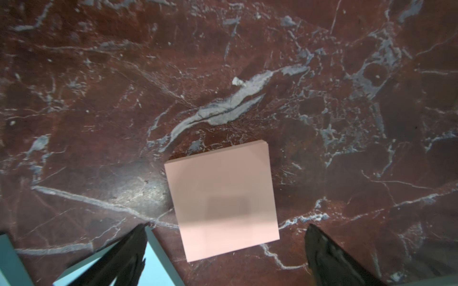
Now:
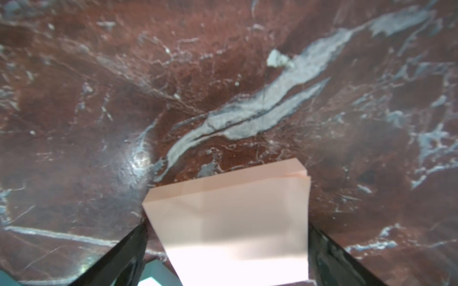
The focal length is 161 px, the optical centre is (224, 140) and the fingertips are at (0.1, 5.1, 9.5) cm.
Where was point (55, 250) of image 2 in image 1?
[64, 213]
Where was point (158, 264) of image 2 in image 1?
[149, 231]
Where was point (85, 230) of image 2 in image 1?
[97, 193]
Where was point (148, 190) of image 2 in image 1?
[153, 158]
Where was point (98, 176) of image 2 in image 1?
[121, 145]
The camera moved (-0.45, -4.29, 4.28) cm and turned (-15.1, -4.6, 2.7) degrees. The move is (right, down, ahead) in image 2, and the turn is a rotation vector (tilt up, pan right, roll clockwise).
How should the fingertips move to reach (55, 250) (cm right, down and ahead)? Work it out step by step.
Match in image 1: (64, 213)
Lens distortion: small
With the camera's turn undone = (64, 213) rotated by (15.1, 4.6, -2.7) degrees = (101, 169)
Parallax in y = 169 − 250 = -81 px
Pixels from centre = 169 − 140 = 29 px
Depth = (focal length × move down − pixels from centre × move ahead) / parallax = (161 × (-4.29) − 29 × 4.28) / (-81) = (-690.69 − 124.12) / (-81) = -814.81 / (-81) = 10.1 cm
Right of the camera ≈ -10.6 cm
Down from the camera ≈ 6.5 cm
Offset = (right, down, depth) − fingertips = (-10.6, 6.5, 10.1) − (0.1, 5.1, 9.5) = (-10.7, 1.4, 0.6) cm
Between the fingers? no
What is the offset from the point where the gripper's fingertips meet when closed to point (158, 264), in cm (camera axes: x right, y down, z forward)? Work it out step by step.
Match in image 1: (149, 231)
Lens distortion: small
With the camera's turn undone = (149, 231) rotated by (15.1, 4.6, -2.7) degrees = (174, 182)
Parallax in y = 182 − 264 = -82 px
Pixels from centre = 182 − 140 = 42 px
Depth = (focal length × move down − pixels from centre × move ahead) / parallax = (161 × (-4.29) − 42 × 4.28) / (-82) = (-690.69 − 179.76) / (-82) = -870.45 / (-82) = 10.6 cm
Right of the camera ≈ -4.4 cm
Down from the camera ≈ 7.6 cm
Offset = (right, down, depth) − fingertips = (-4.4, 7.6, 10.6) − (0.1, 5.1, 9.5) = (-4.5, 2.5, 1.1) cm
Between the fingers? no
